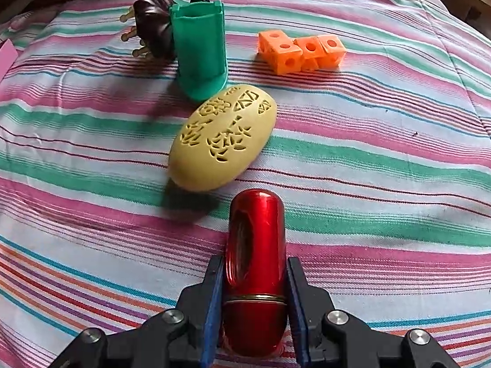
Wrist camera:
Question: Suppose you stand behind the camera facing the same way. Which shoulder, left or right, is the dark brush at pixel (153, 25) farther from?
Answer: Right.

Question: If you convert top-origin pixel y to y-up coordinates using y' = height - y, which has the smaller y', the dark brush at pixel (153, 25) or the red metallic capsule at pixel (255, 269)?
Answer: The red metallic capsule.

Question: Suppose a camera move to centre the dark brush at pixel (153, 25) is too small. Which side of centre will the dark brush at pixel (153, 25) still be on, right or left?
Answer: Left.

